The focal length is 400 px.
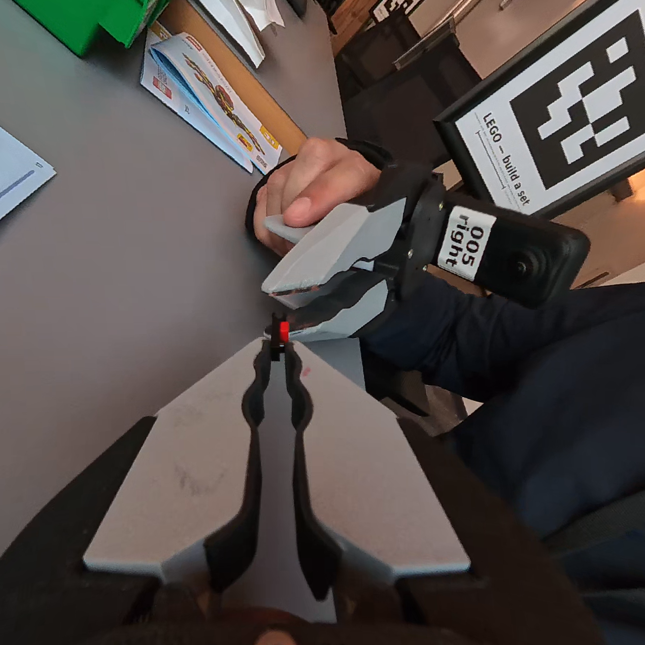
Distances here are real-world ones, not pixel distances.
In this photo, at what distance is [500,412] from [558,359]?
0.214 feet

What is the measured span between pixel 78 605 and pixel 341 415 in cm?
6.4

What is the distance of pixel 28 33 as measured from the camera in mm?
230

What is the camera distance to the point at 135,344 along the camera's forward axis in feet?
0.546

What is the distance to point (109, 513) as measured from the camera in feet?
0.208

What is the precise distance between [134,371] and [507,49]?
6.446 m

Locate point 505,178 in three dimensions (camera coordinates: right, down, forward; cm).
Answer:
(28.3, -21.6, 71.4)

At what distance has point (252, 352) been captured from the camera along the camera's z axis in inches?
4.67

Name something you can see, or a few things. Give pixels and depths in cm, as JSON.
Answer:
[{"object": "grey desk", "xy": [52, 347], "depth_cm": 13.6}]

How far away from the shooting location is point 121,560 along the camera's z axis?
0.056m

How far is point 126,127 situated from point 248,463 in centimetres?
25.5

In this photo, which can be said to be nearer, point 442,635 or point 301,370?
point 442,635

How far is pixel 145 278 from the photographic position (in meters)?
0.195

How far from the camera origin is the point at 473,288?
173.68 inches

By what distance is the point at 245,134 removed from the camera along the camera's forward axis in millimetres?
402

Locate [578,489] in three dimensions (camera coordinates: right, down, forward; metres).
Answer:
(0.172, 0.118, 0.278)
